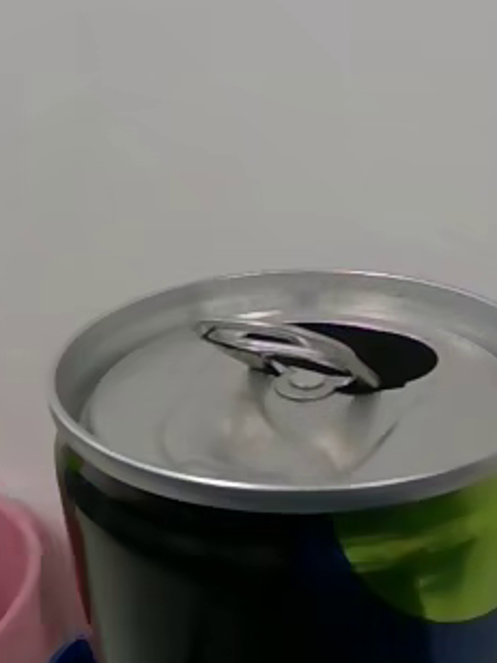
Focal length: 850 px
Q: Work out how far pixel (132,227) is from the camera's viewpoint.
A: Seen from the camera, pixel (132,227) lies at a depth of 0.283m.
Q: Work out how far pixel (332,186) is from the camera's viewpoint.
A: Seen from the camera, pixel (332,186) lies at a depth of 0.246m.
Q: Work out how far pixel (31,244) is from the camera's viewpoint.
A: Seen from the camera, pixel (31,244) lies at a depth of 0.306m.
